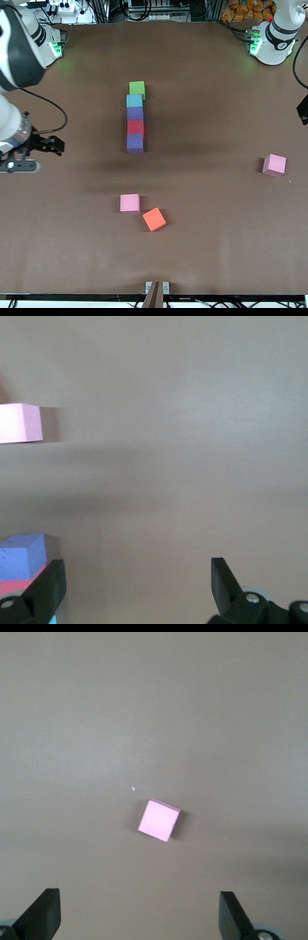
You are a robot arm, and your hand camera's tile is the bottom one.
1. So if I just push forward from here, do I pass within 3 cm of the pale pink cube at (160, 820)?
yes
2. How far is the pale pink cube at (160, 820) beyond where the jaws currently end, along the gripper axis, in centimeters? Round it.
About 36 cm along the axis.
